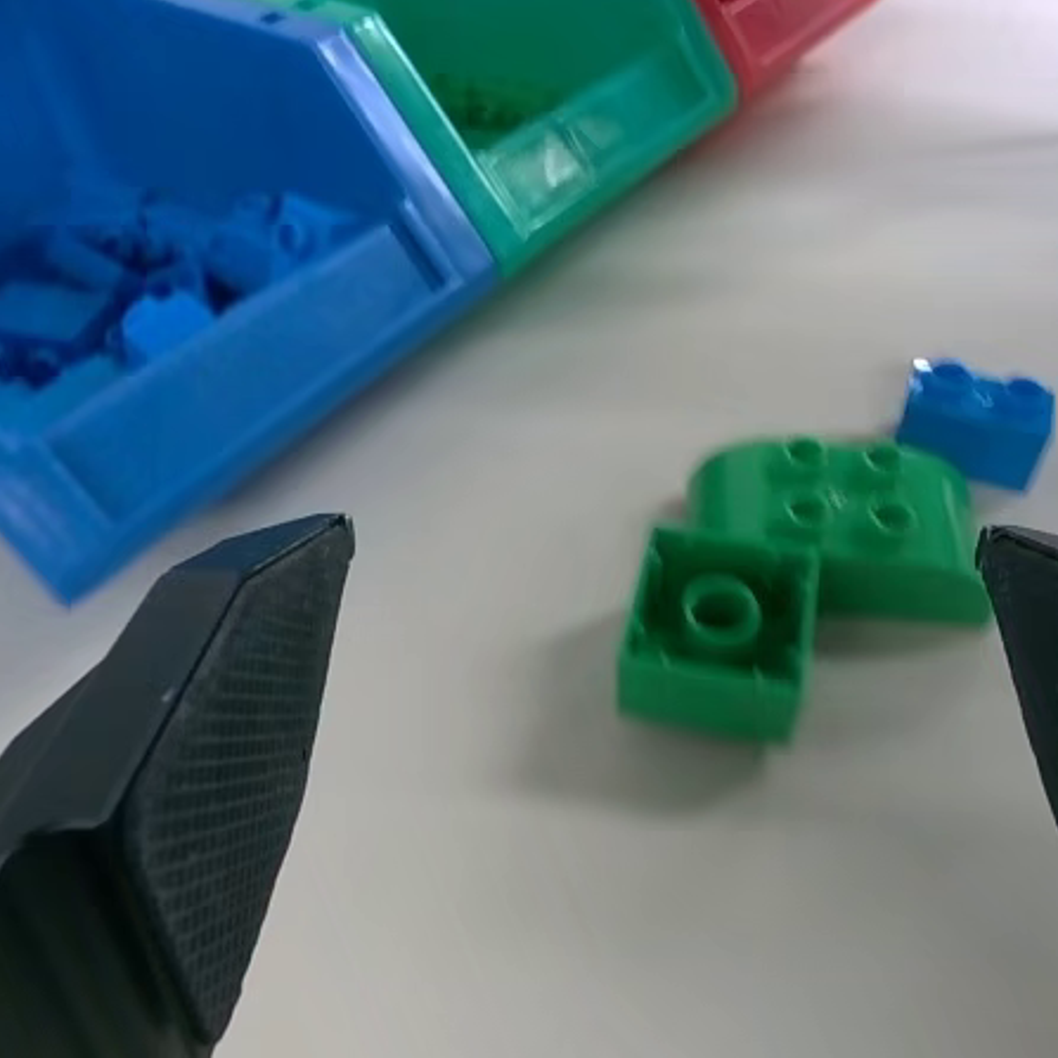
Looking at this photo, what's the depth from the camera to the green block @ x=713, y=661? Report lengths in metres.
0.164 meters
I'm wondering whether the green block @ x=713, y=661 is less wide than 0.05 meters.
Yes
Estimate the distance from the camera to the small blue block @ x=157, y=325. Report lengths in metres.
0.226 meters
